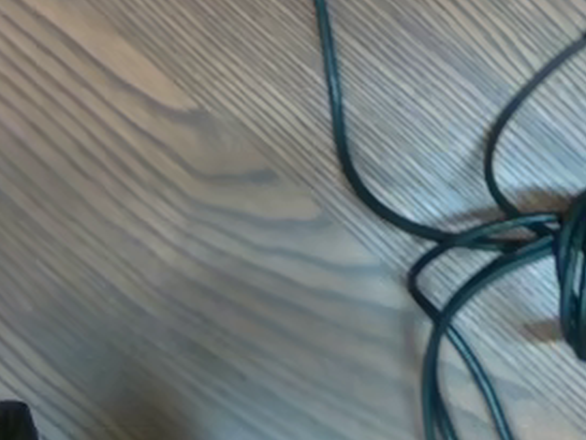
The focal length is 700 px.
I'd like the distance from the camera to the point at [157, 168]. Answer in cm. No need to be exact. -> 30 cm from the camera.
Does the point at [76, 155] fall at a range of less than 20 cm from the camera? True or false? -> False.
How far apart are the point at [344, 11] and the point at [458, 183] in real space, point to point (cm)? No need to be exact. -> Around 9 cm.
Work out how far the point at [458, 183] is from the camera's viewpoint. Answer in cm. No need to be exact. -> I'd say 29 cm.
